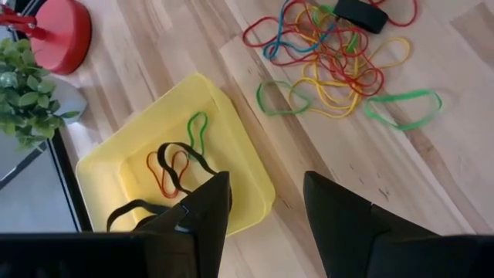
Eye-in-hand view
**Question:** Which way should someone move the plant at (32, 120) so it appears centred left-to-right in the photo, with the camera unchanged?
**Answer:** right

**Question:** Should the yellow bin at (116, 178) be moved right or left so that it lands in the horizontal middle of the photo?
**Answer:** right

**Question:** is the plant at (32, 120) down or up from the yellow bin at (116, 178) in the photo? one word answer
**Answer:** up

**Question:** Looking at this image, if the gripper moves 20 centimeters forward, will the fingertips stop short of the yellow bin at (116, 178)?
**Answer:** Yes.

